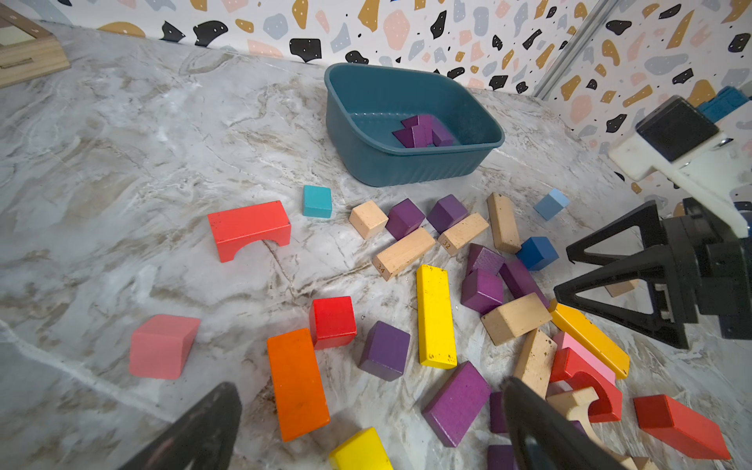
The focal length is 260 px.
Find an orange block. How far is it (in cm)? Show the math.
Location: (296, 377)
Edges: (274, 389), (320, 380)
Size in pixels = √((320 - 274)² + (389 - 380)²) = 47 px
True size ≈ 2.9 cm
Depth = focal length · true size / size in pixels = 260 · 2.9 / 47 = 16.0 cm
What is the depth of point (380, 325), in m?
0.208
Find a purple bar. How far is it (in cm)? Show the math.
Location: (450, 413)
Edges: (436, 433), (481, 375)
Size in pixels = √((481 - 436)² + (433 - 375)²) = 73 px
True size ≈ 5.7 cm
Depth = focal length · true size / size in pixels = 260 · 5.7 / 73 = 20.3 cm
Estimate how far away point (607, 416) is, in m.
0.231
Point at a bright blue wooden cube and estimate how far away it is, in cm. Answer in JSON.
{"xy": [536, 255], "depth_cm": 31.2}
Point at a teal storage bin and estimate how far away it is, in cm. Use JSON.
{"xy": [377, 96], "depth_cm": 39.4}
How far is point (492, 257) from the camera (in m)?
0.287
